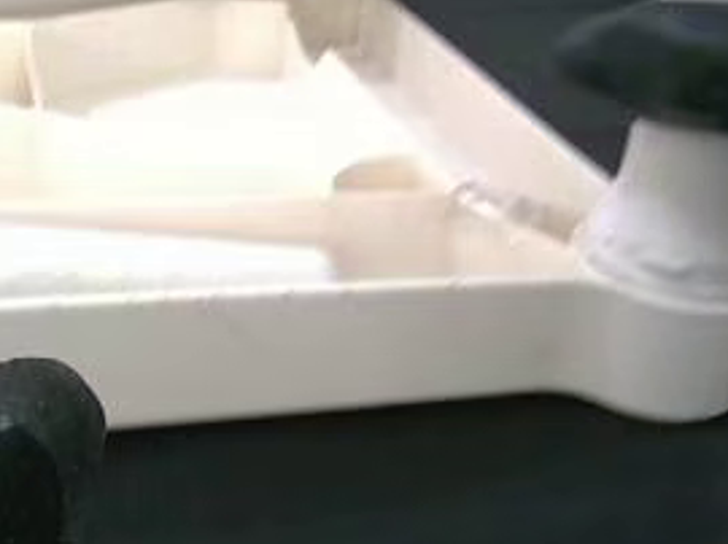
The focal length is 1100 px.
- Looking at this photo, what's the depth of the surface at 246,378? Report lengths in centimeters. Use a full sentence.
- The surface at 246,378 appears at a camera distance of 25.6 centimeters.
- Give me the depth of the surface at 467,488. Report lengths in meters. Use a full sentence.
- In camera coordinates, the surface at 467,488 has a depth of 0.255 meters.
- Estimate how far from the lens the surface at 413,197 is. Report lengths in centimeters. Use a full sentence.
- Relative to the camera, the surface at 413,197 sits at a depth of 30.7 centimeters.
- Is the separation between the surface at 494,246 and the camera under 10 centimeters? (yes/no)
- No
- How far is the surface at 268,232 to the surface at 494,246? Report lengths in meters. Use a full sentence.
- From the surface at 268,232 to the surface at 494,246 it is 0.062 meters.
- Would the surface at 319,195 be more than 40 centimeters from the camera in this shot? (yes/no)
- No
